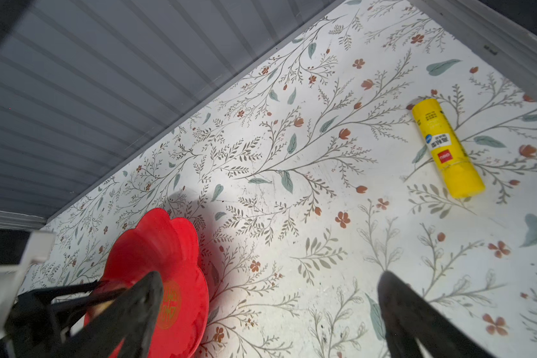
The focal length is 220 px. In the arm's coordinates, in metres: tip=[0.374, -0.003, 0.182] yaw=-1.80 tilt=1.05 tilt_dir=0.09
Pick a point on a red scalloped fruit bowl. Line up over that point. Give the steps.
Red scalloped fruit bowl: at (153, 249)
Going straight down, the gripper lands at: (348, 285)
Gap right in the picture ≈ -0.312 m
Gap up in the picture ≈ 0.055 m
Picture right, in the arm's axes = (cos(yaw), sin(yaw)) = (cos(-1.80), sin(-1.80)) = (-0.227, -0.974)
Picture up, in the arm's axes = (-sin(yaw), cos(yaw)) = (0.974, -0.227)
Move = gap right × picture right + gap up × picture up = -0.312 × (-0.227, -0.974) + 0.055 × (0.974, -0.227) = (0.124, 0.291) m
Target = tip + move = (0.374, -0.003) + (0.124, 0.291) = (0.498, 0.288) m
Distance to move = √(0.124² + 0.291²) = 0.316 m
Lined up before the move (within 0.02 m)? 0.316 ≥ 0.02, so no
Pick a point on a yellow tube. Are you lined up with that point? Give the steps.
Yellow tube: at (448, 147)
Going straight down, the gripper lands at: (348, 285)
Gap right in the picture ≈ 0.117 m
Gap up in the picture ≈ 0.105 m
Picture right, in the arm's axes = (cos(yaw), sin(yaw)) = (cos(-1.80), sin(-1.80)) = (-0.227, -0.974)
Picture up, in the arm's axes = (-sin(yaw), cos(yaw)) = (0.974, -0.227)
Move = gap right × picture right + gap up × picture up = 0.117 × (-0.227, -0.974) + 0.105 × (0.974, -0.227) = (0.076, -0.138) m
Target = tip + move = (0.374, -0.003) + (0.076, -0.138) = (0.450, -0.141) m
Distance to move = √(0.076² + (-0.138)²) = 0.158 m
Lined up (within 0.02 m)? 0.158 ≥ 0.02, so no
